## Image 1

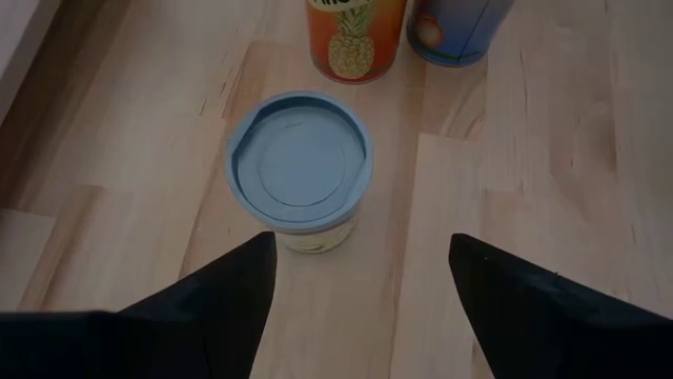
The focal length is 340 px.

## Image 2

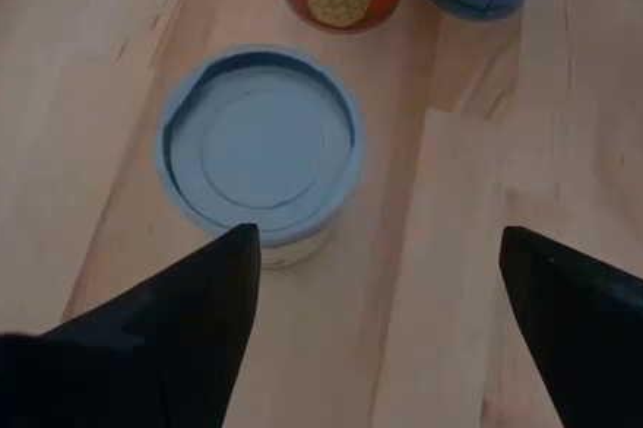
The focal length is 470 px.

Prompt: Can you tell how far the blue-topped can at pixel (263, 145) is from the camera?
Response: 16 centimeters.

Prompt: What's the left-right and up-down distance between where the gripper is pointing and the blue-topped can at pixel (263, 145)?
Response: Left: 4 centimeters and up: 1 centimeter.

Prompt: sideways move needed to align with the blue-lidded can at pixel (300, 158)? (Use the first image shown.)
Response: Left: 3 centimeters.

